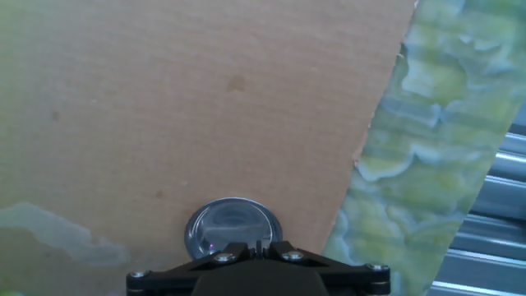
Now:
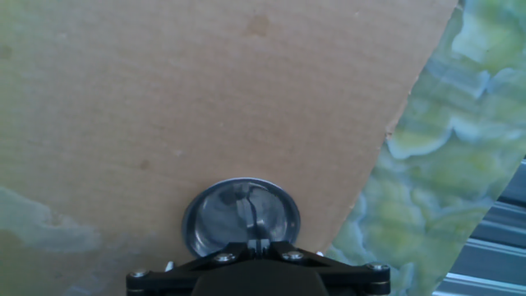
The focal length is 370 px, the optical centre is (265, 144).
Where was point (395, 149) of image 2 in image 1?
[366, 172]
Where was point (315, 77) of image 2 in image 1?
[286, 119]
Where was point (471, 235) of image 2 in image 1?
[451, 246]
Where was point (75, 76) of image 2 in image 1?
[103, 130]
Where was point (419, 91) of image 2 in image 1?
[379, 124]
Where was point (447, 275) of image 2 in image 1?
[433, 283]
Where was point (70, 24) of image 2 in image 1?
[97, 93]
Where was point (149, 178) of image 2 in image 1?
[163, 204]
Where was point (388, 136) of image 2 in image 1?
[356, 163]
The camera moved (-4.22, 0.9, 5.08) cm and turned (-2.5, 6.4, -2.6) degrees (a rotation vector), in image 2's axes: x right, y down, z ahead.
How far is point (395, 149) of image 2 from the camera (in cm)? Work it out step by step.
Same point in image 1: (366, 172)
Lens distortion: small
Corrected for the turn = (366, 172) rotated by (2.5, -6.4, 2.6) degrees = (322, 159)
Disparity in x = 322 - 395 = -73 px
Pixels from centre = 322 - 265 = 57 px
Depth = (focal length * move right - pixels from centre * move ahead) / disparity = (370 * (-4.22) - 57 * 5.08) / (-73) = (-1561.4 - 289.56) / (-73) = -1850.96 / (-73) = 25.4 cm
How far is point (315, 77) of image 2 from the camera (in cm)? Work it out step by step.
Same point in image 1: (286, 119)
Lens distortion: small
Corrected for the turn = (286, 119) rotated by (2.5, -6.4, 2.6) degrees = (246, 103)
Disparity in x = 246 - 315 = -69 px
Pixels from centre = 246 - 265 = -19 px
Depth = (focal length * move right - pixels from centre * move ahead) / disparity = (370 * (-4.22) - (-19) * 5.08) / (-69) = (-1561.4 - (-96.52)) / (-69) = -1464.88 / (-69) = 21.2 cm
